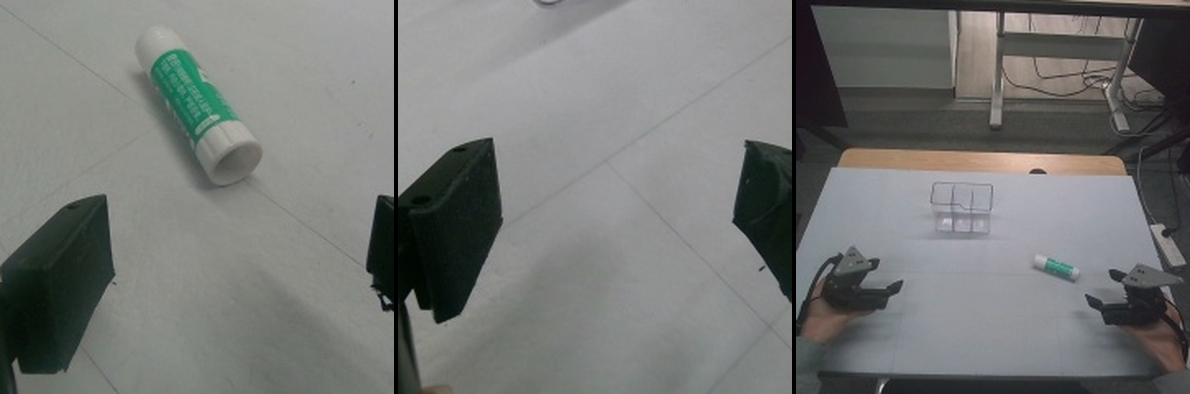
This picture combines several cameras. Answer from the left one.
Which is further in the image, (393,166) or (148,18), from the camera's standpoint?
(148,18)

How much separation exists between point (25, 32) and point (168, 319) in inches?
8.12

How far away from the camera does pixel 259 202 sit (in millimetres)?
158

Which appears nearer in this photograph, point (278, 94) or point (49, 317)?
point (49, 317)

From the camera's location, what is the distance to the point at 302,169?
17.0 cm

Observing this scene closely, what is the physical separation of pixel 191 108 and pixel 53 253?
4.10 inches

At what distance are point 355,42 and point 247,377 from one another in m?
0.222

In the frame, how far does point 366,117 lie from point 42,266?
0.186 m

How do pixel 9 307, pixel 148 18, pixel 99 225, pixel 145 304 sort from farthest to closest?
pixel 148 18, pixel 145 304, pixel 99 225, pixel 9 307

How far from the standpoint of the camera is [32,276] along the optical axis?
63 mm

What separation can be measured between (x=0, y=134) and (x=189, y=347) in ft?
0.448

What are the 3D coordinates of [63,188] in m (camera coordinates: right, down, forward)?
(-0.059, -0.004, 0.160)

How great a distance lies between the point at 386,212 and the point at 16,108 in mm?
180

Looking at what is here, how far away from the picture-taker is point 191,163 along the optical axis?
17.0 centimetres

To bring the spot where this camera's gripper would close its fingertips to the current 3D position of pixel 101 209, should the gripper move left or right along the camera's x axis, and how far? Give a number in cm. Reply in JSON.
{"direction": "left", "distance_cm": 3.6}

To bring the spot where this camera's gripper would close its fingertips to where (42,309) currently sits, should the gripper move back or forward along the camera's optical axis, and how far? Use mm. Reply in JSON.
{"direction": "back", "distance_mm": 47}

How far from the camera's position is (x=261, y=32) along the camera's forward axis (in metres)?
0.239

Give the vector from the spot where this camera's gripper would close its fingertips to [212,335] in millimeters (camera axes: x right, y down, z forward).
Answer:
(-7, 42, 13)

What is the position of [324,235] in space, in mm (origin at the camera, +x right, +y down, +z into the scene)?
(54, 16, 149)

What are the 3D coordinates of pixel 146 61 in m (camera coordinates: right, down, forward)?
(-0.025, -0.069, 0.183)

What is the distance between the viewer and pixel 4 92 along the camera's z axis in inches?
7.68

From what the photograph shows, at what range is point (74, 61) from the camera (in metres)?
0.213

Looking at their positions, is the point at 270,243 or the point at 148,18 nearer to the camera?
the point at 270,243

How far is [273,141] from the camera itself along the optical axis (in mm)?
180

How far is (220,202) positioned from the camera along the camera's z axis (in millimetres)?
157

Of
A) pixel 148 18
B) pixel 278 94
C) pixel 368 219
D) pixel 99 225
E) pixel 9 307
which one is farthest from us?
pixel 148 18

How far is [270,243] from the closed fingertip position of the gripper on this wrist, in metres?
0.041
